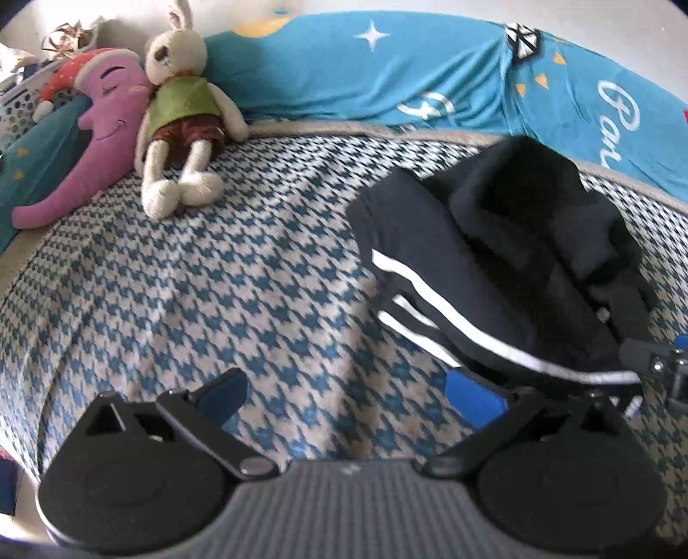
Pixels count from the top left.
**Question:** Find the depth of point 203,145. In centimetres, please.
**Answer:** About 32.6 centimeters.

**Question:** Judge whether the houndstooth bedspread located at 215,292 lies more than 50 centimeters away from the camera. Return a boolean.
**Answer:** false

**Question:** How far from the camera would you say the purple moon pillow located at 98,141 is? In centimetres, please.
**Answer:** Depth: 33.1 centimeters.

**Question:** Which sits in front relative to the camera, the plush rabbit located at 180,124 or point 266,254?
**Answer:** That would be point 266,254.

